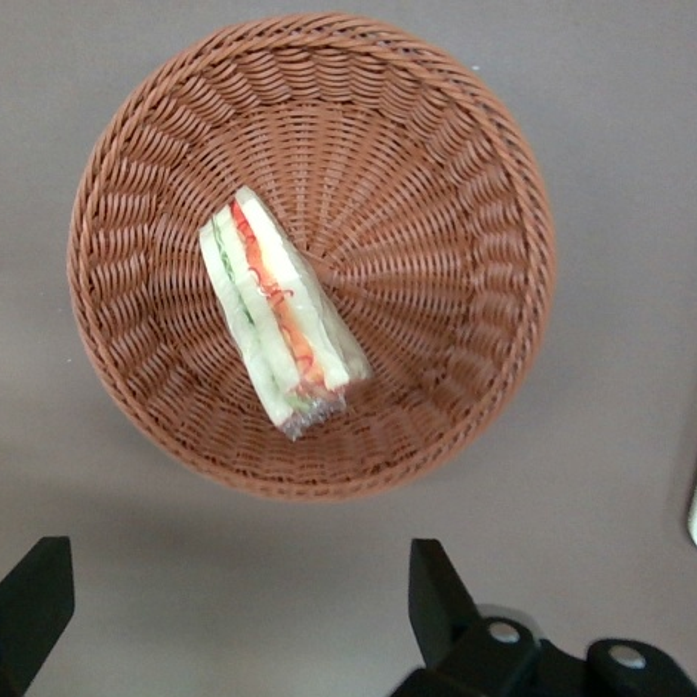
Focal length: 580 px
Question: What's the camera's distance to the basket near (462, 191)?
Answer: 35.8 cm

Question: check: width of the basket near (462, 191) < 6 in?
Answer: No

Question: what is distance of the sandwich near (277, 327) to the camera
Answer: 30.7 cm

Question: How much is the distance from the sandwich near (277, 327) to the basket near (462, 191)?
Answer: 15.3 cm

